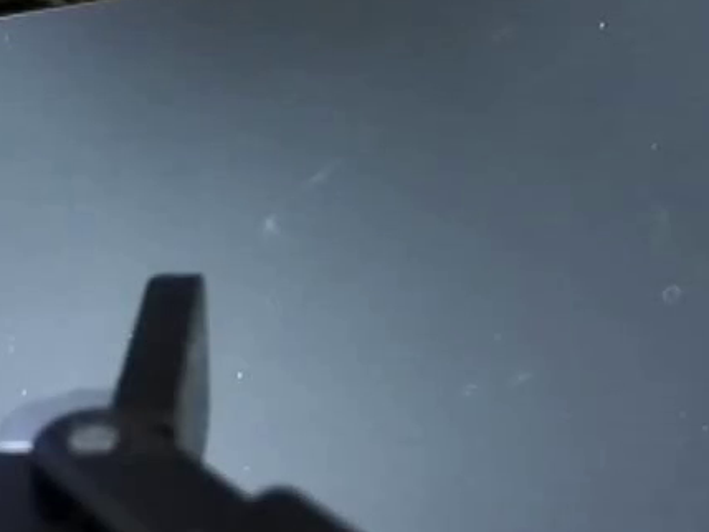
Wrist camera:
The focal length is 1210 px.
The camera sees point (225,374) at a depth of 59 cm.
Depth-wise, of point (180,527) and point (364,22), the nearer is point (180,527).
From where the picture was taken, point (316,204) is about 59 cm away.
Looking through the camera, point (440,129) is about 60 cm away.
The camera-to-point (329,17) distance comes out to 58 cm.
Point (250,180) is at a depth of 58 cm.
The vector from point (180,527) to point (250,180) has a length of 49 cm.
